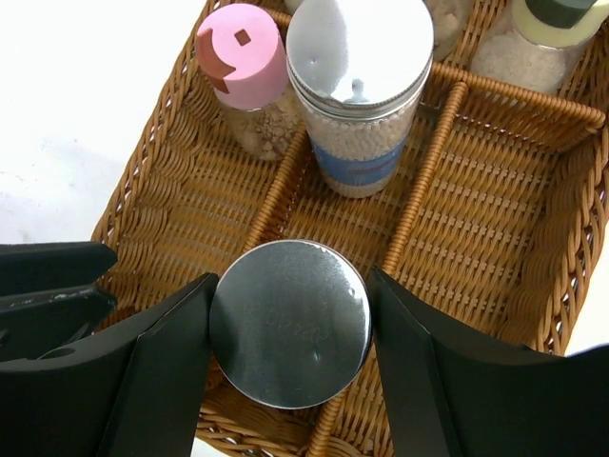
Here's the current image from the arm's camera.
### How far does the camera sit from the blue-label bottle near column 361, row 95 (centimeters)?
14.2 centimeters

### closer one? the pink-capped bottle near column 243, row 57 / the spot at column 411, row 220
The pink-capped bottle near column 243, row 57

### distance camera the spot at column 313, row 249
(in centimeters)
12.7 centimeters

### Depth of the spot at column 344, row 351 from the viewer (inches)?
4.7 inches

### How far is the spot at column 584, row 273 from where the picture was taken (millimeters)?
208 millimeters

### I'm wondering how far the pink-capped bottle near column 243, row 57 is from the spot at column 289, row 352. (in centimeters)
15.5 centimeters

